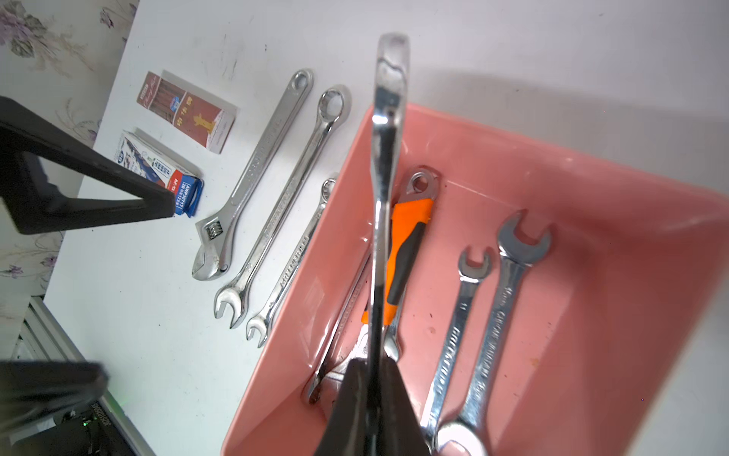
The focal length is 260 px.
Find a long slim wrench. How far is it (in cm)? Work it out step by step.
Pixel: (234, 293)
Endpoints: (230, 305), (343, 86)
Apparent size = √((343 − 230)² + (305 − 86)²) = 246 px
Actual size ≈ 24.4 cm
Distance = focal length × actual size ÷ apparent size = 260 × 24.4 ÷ 246 = 25.8 cm
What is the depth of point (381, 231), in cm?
7.8
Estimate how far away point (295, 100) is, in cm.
27.3
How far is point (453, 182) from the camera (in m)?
0.203
